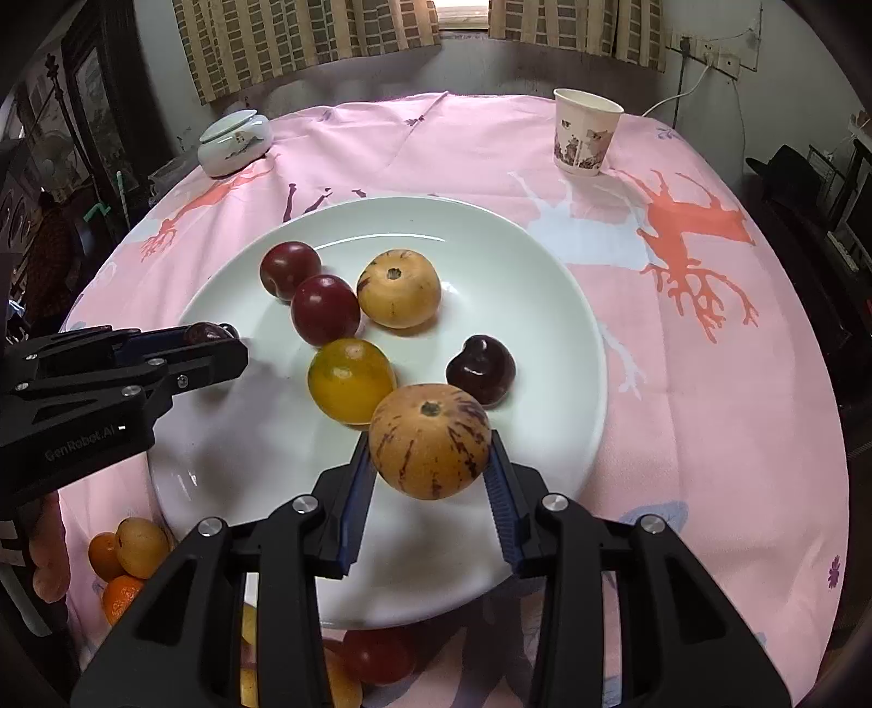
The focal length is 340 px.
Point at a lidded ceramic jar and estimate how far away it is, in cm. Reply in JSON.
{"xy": [235, 142], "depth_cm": 37.0}
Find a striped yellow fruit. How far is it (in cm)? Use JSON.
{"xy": [429, 441], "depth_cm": 9.6}
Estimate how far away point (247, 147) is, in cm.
39.0
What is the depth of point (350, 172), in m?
0.33
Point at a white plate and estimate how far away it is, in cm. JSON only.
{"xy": [518, 305], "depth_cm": 18.2}
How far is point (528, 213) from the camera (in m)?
0.24
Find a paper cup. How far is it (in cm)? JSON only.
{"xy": [586, 133], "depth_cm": 24.0}
